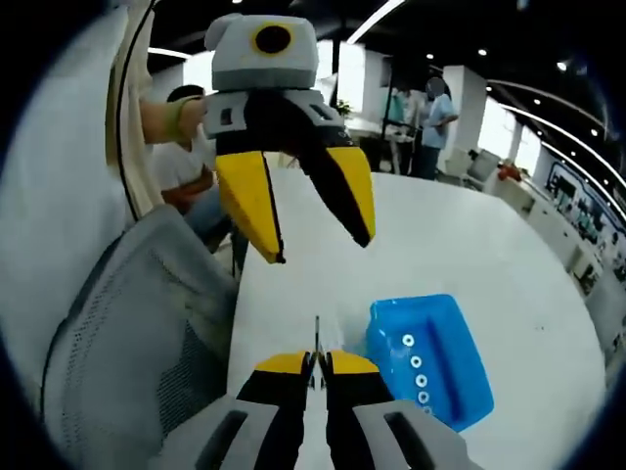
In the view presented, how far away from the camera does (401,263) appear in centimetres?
34.0

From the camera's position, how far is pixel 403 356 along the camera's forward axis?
0.210m

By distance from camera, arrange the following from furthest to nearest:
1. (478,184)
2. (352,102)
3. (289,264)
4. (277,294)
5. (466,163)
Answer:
1. (352,102)
2. (466,163)
3. (478,184)
4. (289,264)
5. (277,294)

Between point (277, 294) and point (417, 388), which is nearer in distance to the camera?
point (417, 388)

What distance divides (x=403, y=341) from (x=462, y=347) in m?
0.078

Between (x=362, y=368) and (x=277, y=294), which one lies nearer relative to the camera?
(x=362, y=368)

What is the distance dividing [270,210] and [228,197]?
0.018 metres

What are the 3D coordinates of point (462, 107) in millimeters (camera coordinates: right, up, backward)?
(2546, 2482, -2241)

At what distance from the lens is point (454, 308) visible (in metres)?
0.209

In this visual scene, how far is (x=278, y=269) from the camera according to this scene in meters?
0.314

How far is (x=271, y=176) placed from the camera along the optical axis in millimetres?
598

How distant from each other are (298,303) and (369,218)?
21.4cm

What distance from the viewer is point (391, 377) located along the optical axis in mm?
156

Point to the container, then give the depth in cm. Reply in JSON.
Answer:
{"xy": [445, 386], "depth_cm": 17.4}

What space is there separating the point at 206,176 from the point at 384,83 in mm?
1705

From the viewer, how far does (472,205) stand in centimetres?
59.4

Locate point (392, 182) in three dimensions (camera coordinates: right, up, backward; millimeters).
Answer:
(256, 224, -628)

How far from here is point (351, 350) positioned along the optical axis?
0.731 feet
